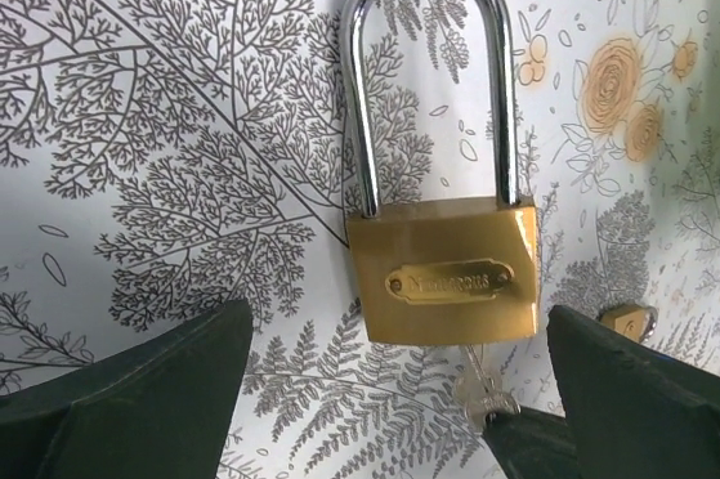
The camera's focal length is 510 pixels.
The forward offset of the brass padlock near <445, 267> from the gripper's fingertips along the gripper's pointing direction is 0.5 in.
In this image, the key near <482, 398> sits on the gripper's right.
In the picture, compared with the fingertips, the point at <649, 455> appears lower.
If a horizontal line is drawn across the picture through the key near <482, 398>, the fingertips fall above it.
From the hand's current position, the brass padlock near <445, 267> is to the right.
